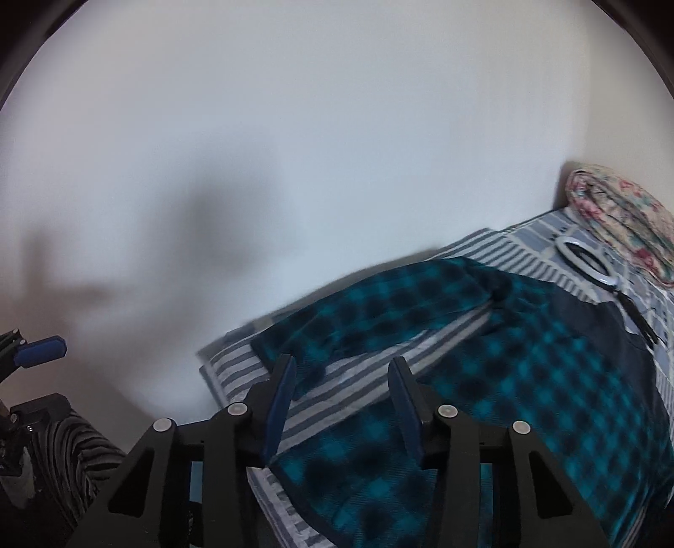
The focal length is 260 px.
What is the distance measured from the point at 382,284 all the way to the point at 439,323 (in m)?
0.140

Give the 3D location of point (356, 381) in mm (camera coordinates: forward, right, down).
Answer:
(392, 30, 144)

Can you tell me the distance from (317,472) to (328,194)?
43.4 centimetres

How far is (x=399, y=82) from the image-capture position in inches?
13.89

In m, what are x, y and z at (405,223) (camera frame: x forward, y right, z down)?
(0.560, 0.152, -0.147)

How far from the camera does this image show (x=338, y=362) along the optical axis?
424 millimetres

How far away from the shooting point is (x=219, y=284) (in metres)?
0.442

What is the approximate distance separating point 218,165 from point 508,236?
0.804 metres

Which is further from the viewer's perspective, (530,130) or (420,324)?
(530,130)

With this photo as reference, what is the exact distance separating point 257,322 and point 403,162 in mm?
440

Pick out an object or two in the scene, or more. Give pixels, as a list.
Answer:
- cuff (290, 350)

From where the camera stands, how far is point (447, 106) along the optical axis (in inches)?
16.53

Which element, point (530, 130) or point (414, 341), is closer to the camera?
point (414, 341)

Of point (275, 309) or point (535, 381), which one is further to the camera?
point (275, 309)

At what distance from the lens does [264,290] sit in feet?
1.620

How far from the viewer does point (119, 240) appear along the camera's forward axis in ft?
0.989

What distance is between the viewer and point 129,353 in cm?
40.0

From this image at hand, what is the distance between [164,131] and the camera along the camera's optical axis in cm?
25.3
